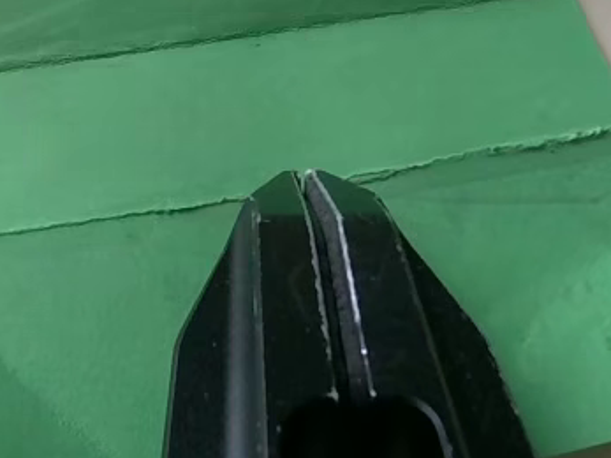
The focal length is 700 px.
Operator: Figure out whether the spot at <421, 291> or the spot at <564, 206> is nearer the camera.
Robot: The spot at <421, 291>
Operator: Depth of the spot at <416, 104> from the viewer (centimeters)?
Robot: Approx. 11.5cm
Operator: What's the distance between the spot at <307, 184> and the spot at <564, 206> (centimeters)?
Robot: Approx. 4.0cm
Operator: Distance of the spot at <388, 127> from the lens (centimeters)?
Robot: Approx. 11.3cm
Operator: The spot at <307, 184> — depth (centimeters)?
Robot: Approx. 9.3cm
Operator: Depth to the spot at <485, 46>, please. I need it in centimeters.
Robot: Approx. 12.1cm
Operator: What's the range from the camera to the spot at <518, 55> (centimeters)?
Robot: Approx. 12.0cm
